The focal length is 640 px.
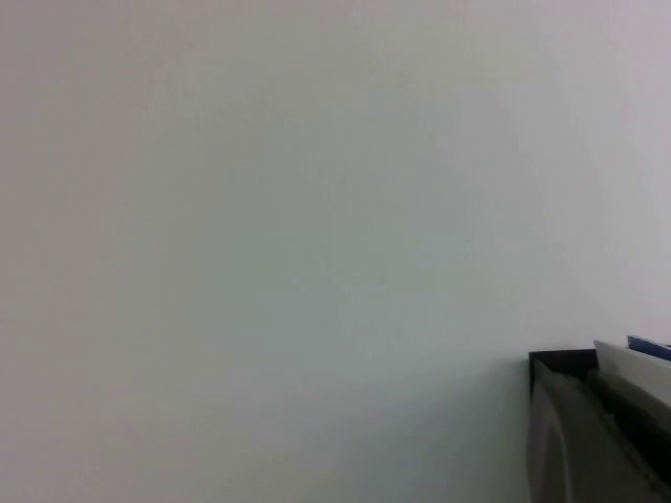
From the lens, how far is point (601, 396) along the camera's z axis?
0.102 metres

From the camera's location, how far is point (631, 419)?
0.096m

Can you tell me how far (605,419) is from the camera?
94 millimetres

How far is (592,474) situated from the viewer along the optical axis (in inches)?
3.19

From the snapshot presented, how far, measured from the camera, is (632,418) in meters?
0.096

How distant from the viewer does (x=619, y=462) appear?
0.272 ft

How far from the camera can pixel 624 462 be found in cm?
8.3

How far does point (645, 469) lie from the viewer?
0.082m

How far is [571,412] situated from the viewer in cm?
9.7

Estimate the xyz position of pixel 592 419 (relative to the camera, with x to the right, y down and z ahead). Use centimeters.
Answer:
(3.7, 2.4, 9.4)
